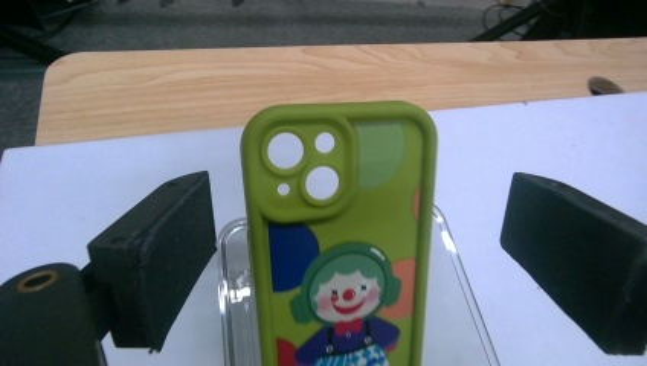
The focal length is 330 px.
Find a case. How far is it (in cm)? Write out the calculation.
Location: (344, 229)
Opposite edges: (249, 234), (429, 234)
Span in the image = 429 - 249 = 180 px
Real span: about 7.5 cm
Depth = focal length * real span / span in the image = 330 * 7.5 / 180 = 13.8 cm
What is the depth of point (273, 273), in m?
0.13
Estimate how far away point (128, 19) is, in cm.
121.6
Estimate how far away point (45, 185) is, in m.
0.20
